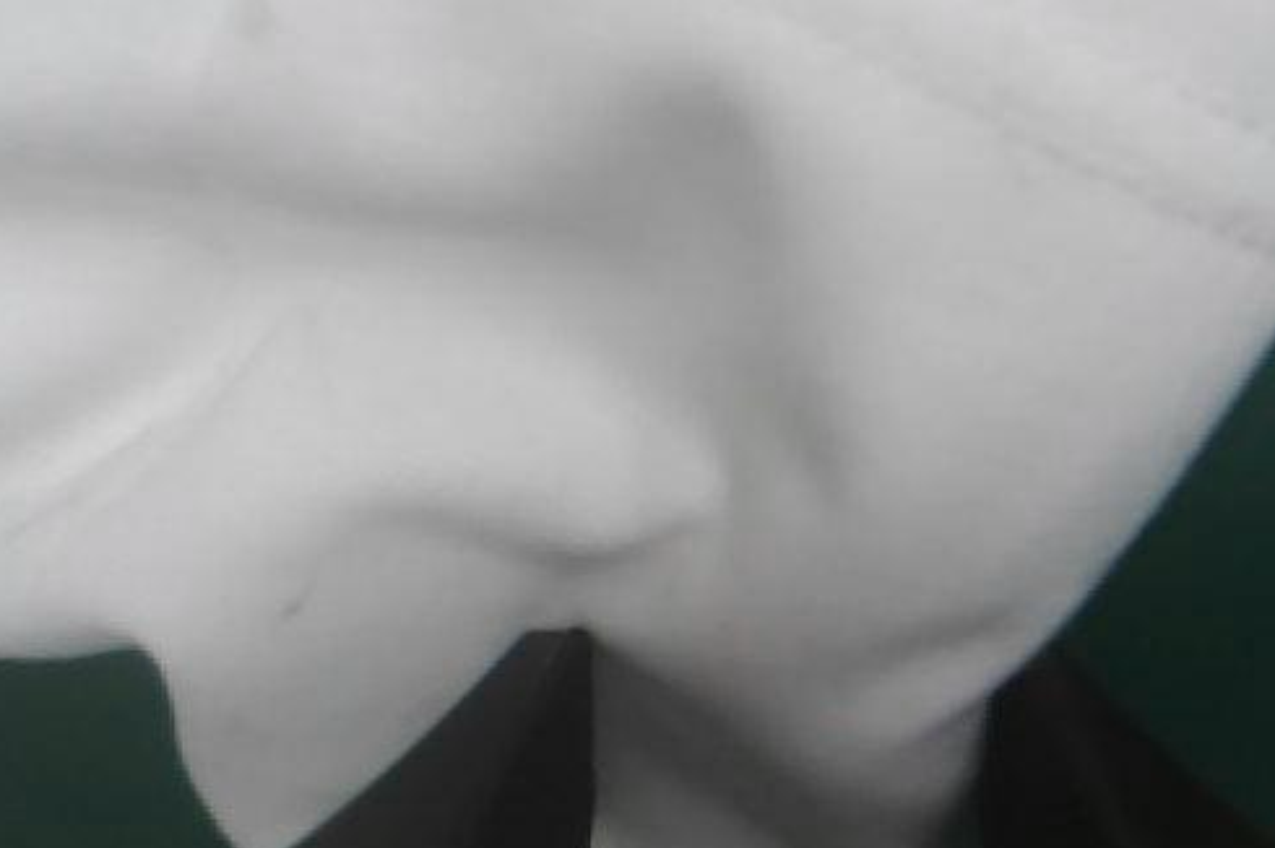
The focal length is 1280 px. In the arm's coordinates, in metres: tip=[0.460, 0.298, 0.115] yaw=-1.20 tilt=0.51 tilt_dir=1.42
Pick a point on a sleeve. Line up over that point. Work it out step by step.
Sleeve: at (667, 313)
Where the gripper would land: (787, 728)
Offset right in the picture ≈ -0.009 m
Offset up in the picture ≈ 0.039 m
Picture right, in the arm's axes = (cos(yaw), sin(yaw)) = (cos(-1.20), sin(-1.20)) = (0.362, -0.932)
Picture up, in the arm's axes = (-sin(yaw), cos(yaw)) = (0.932, 0.362)
Move = offset right * picture right + offset up * picture up = -0.009 * (0.362, -0.932) + 0.039 * (0.932, 0.362) = (0.033, 0.023) m
Goal = tip + move = (0.460, 0.298) + (0.033, 0.023) = (0.493, 0.321) m
Length of the move = sqrt(0.033^2 + 0.023^2) = 0.040 m
Lined up before the move (within 0.02 m)? 0.040 >= 0.02, so no
